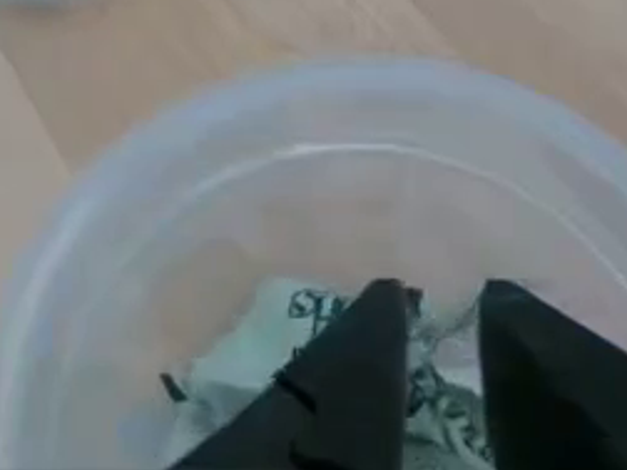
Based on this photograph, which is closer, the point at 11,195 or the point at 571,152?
the point at 571,152

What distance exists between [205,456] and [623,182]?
0.274 feet

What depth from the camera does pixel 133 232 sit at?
0.378ft

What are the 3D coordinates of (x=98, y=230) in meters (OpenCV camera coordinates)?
(-0.029, -0.001, 0.111)

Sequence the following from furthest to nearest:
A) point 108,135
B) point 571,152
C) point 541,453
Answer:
point 108,135
point 571,152
point 541,453

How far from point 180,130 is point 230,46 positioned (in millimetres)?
79

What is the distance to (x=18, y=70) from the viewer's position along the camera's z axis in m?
0.18

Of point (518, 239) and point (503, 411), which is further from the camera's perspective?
point (518, 239)

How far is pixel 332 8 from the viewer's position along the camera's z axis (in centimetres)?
19.9

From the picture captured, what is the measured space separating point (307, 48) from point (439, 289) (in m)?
0.07

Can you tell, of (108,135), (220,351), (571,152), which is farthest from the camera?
(108,135)

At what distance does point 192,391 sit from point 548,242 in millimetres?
67

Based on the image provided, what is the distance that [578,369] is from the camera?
0.08m

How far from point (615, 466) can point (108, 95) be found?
14.6cm

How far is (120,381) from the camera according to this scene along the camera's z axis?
15.2 centimetres

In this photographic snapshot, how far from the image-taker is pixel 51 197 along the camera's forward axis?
169mm

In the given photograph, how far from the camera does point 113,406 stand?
0.15 meters

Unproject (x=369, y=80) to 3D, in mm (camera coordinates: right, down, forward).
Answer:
(9, -24, 126)

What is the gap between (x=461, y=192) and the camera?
0.453 ft

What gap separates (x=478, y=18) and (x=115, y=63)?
0.09 metres

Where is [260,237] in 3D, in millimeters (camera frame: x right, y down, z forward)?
(-11, 0, 165)

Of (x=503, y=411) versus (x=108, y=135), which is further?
(x=108, y=135)

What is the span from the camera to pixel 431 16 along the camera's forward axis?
0.20 metres
